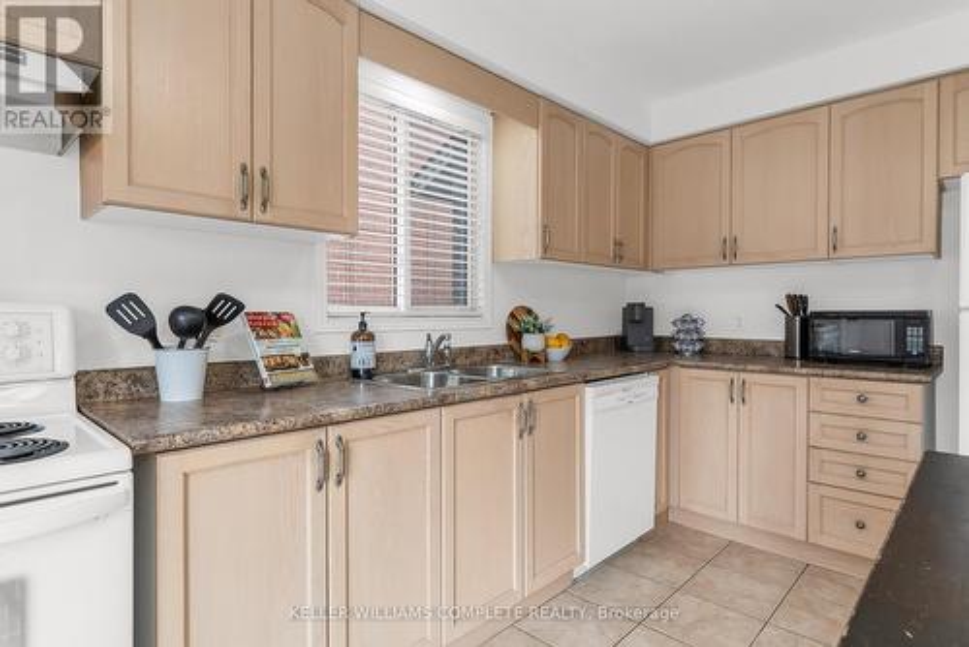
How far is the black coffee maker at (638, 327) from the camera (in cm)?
348.6
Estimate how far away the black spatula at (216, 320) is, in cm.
164.8
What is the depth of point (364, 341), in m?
2.064
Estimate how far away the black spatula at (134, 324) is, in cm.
148.8
